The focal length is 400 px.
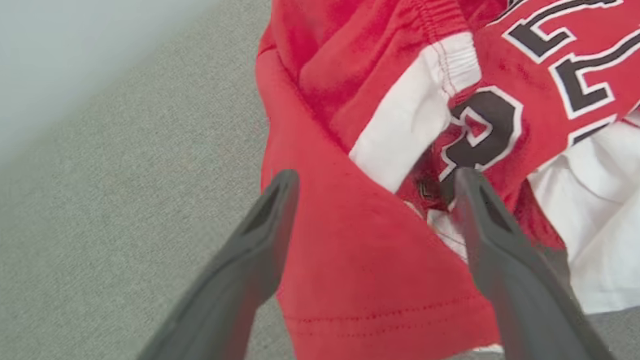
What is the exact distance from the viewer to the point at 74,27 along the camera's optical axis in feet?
1.445

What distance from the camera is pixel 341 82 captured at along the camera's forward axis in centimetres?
15.9

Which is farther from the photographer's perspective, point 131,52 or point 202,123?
point 131,52

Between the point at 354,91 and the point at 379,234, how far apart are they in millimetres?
57

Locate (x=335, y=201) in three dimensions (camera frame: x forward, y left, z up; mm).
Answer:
(144, -6, -8)

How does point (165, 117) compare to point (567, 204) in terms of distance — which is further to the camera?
point (165, 117)

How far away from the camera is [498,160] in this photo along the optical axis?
0.499 feet

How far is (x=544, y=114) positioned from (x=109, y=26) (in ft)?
1.562

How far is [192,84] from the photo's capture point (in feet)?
1.053

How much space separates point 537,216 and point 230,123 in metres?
0.211

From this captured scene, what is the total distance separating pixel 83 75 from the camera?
0.487m

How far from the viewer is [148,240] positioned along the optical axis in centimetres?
27.9

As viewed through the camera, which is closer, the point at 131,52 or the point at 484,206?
the point at 484,206

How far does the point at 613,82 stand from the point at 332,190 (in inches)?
4.41

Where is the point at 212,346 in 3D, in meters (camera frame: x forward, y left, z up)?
(0.068, 0.017, -0.026)

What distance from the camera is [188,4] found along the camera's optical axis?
0.487m

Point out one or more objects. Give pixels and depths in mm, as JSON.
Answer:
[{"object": "garment", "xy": [376, 279], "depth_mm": 139}]

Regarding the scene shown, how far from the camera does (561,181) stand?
0.477 feet
